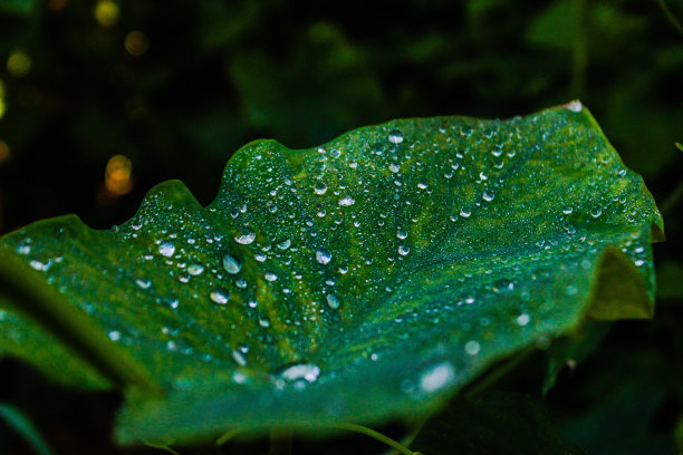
[request] Distance of the small water bead near (300, 373) from the lens?
[reply] 21.3 centimetres
[request] In this image, is the leaf in background near (573, 349) over 71 centimetres away from the camera? Return a boolean.
[reply] False
[request] For this image, determine the depth of pixel (189, 329).
[reply] 22.3 centimetres
